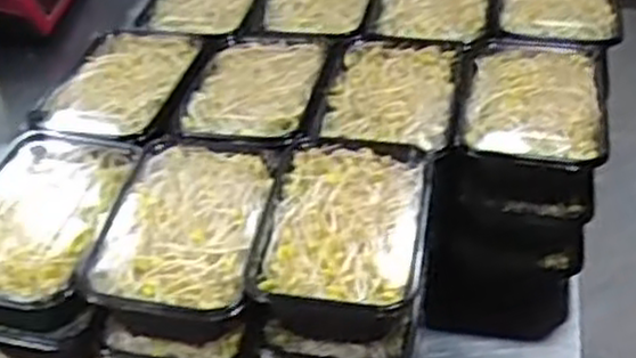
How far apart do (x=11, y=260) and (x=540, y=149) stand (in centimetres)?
42.6

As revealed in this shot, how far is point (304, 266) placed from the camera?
60.1 cm

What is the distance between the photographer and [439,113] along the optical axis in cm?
75.3

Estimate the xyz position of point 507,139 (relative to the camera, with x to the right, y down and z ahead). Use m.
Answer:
(0.158, -0.033, 0.704)

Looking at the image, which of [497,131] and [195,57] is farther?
[195,57]

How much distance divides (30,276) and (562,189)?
0.435m

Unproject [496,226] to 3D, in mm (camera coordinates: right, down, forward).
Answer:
(164, 43, 777)

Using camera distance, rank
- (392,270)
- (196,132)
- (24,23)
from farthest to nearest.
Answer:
(24,23), (196,132), (392,270)

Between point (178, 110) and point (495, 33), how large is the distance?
1.056 feet

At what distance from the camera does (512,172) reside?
70.6 cm

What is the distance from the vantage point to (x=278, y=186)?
67.5cm

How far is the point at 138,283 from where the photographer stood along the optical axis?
1.964ft

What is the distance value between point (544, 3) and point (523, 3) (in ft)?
0.070

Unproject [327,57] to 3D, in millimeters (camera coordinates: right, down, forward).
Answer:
(9, -119, 832)

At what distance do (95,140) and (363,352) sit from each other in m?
0.299

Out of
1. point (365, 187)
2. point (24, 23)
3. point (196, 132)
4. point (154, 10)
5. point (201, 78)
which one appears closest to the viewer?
point (365, 187)

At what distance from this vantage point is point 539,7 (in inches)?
34.64

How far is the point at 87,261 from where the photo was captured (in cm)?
62.8

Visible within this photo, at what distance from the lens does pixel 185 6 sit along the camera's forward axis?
93.2cm

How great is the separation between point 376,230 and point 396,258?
0.028 m

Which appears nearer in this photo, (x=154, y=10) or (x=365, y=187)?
(x=365, y=187)

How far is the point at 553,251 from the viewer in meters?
0.774

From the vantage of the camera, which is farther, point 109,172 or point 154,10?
point 154,10
